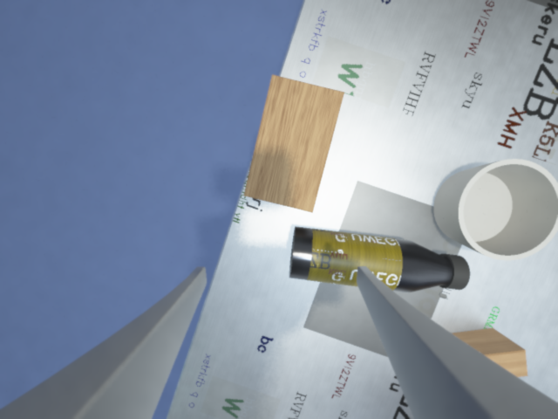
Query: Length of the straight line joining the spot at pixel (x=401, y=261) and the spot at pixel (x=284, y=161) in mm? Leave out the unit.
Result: 124
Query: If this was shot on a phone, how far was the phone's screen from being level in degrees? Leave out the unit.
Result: 5
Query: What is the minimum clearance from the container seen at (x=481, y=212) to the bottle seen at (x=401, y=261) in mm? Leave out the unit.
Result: 9
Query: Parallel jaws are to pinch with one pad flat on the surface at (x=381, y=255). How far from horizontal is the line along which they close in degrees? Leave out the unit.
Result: 61
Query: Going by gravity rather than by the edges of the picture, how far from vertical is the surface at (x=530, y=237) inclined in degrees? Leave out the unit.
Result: 5
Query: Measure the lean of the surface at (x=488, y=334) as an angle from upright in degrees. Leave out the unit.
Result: 0
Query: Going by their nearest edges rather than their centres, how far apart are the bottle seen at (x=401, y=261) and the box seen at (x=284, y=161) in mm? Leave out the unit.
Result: 14
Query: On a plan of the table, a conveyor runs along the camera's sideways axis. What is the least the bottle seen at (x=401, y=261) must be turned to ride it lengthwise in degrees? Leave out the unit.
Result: 7
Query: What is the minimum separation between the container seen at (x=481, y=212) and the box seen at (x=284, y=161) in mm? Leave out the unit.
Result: 109
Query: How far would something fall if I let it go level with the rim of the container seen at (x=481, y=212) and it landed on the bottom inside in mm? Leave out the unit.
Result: 37
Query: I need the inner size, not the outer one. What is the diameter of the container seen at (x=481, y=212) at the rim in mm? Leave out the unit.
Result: 72
